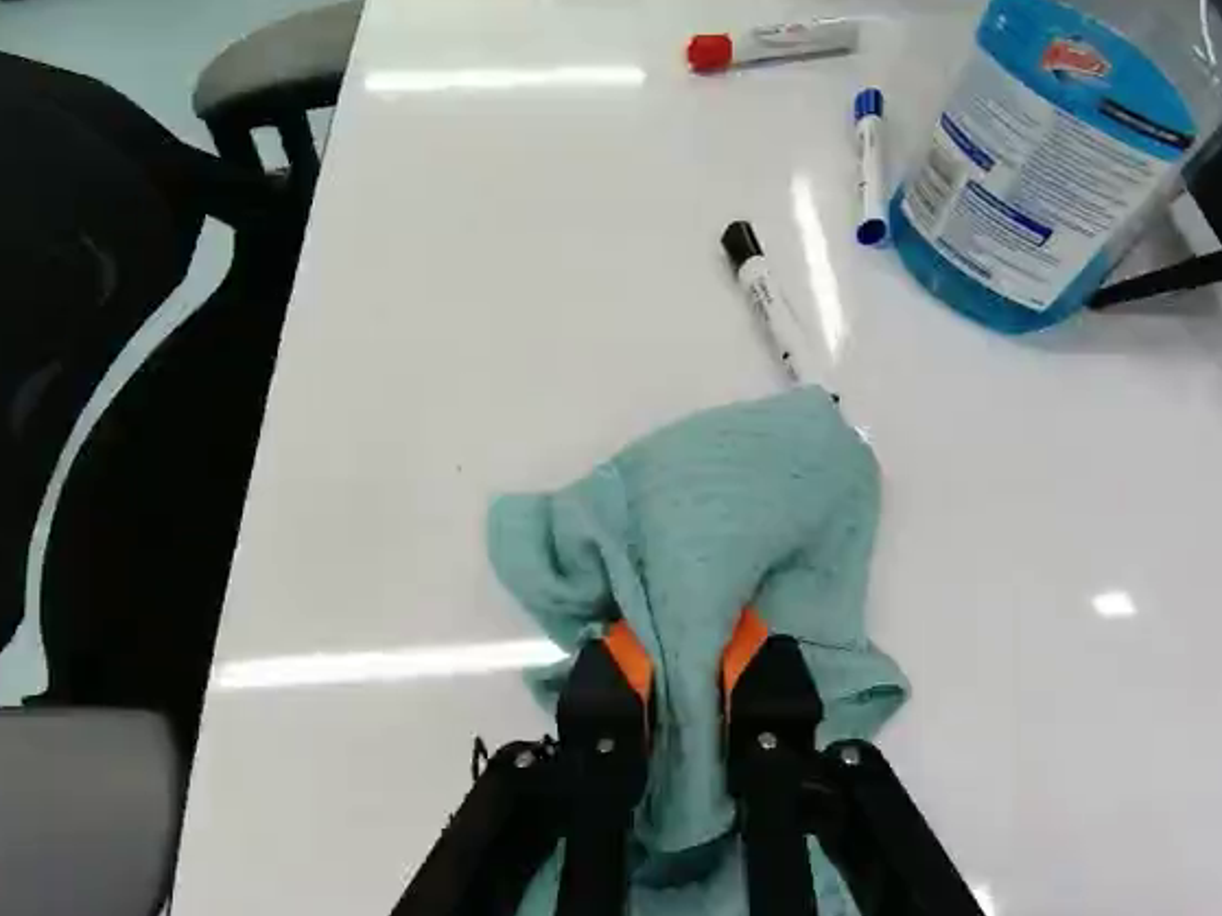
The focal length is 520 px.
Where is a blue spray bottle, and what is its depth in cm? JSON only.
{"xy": [1035, 175], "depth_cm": 21.0}
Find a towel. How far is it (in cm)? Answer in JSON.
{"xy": [729, 503], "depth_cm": 14.8}
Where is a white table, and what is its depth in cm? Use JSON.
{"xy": [468, 320], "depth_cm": 26.8}
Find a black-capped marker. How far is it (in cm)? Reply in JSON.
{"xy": [766, 298], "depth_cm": 27.0}
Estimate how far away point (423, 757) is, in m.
0.193
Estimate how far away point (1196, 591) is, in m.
0.223
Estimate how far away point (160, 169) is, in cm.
43.0
